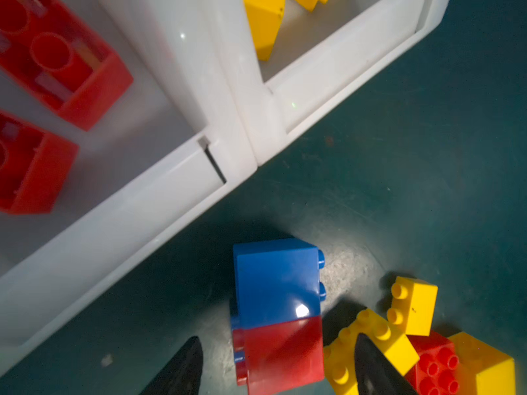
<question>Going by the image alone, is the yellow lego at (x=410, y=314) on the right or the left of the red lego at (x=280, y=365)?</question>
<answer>right</answer>
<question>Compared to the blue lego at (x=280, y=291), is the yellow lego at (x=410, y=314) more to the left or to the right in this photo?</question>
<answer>right</answer>
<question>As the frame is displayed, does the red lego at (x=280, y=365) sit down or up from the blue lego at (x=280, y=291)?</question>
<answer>down</answer>
